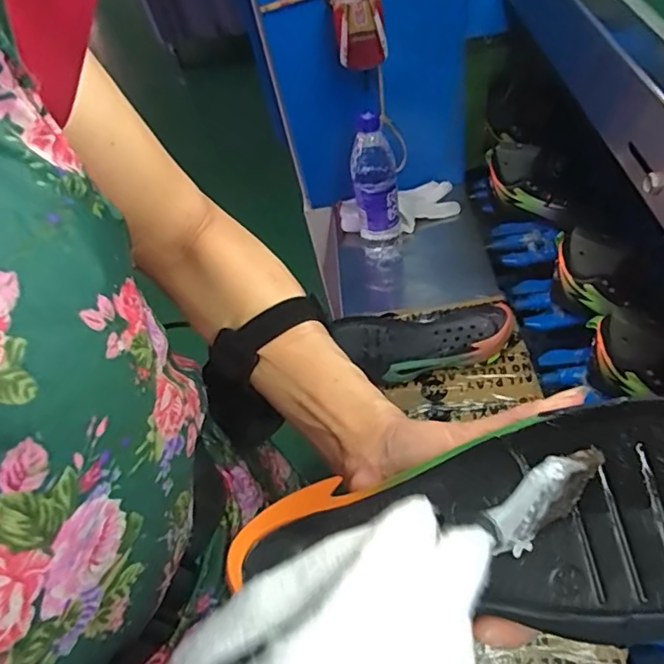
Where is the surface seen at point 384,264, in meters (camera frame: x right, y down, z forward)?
(0.086, -0.105, 0.873)

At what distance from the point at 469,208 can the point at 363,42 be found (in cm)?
34.5

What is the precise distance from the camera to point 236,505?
0.386 meters

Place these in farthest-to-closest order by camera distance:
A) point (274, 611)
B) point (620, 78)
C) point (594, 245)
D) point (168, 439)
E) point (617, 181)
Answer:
1. point (617, 181)
2. point (594, 245)
3. point (620, 78)
4. point (168, 439)
5. point (274, 611)

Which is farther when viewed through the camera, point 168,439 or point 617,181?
point 617,181

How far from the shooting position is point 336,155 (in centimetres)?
96.1

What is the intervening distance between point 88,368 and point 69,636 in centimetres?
10.9

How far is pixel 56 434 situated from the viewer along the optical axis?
0.655 ft

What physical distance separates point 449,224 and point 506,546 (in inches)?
29.88

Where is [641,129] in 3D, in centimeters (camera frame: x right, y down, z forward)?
(24.7, -16.1, 42.3)

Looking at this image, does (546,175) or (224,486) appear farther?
(546,175)

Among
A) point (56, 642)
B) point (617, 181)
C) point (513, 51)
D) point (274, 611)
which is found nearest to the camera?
point (274, 611)

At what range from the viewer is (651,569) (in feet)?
0.618

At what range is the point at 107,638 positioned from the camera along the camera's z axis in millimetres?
254

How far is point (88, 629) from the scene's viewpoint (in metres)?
0.239

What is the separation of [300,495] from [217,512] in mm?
119

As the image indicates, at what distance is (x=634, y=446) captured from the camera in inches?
8.56

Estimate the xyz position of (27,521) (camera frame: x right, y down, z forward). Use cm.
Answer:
(-10.1, 6.4, 19.6)

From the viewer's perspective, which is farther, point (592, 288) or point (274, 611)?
point (592, 288)

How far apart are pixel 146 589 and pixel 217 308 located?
0.183 metres

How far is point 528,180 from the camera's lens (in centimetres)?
87.4

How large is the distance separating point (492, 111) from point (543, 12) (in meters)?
0.386

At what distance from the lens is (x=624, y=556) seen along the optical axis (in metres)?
0.198
